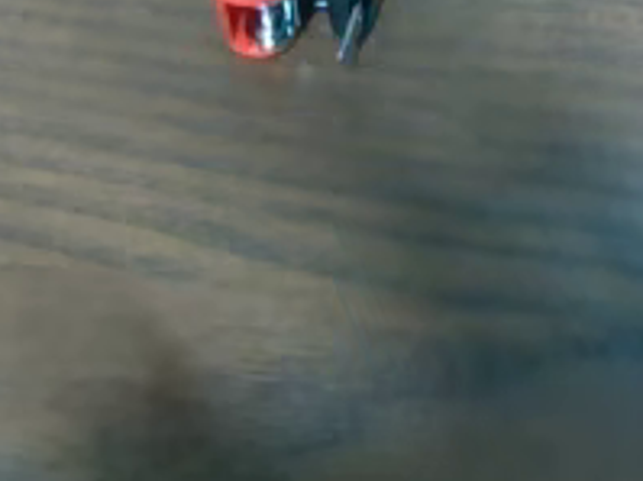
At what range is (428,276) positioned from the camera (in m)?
0.188

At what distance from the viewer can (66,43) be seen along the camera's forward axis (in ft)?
0.695

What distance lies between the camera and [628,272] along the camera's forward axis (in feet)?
0.610

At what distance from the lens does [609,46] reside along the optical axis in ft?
0.666

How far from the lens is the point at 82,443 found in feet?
0.596

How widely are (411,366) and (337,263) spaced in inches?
0.90

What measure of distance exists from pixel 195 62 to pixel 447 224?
2.38 inches

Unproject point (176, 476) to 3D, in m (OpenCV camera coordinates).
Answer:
(-0.024, 0.038, 0.178)

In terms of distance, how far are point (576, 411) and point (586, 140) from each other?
51 millimetres

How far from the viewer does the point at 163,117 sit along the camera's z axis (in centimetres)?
20.4

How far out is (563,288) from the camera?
186 millimetres

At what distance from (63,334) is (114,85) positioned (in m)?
0.051

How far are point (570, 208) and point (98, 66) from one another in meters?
0.096

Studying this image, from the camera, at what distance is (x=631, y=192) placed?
191 millimetres

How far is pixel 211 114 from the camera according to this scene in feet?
0.667

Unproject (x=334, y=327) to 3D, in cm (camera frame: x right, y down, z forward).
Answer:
(0.2, 1.5, 18.6)

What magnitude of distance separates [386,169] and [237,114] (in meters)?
0.031

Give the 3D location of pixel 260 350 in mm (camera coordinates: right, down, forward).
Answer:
(-10, 19, 185)
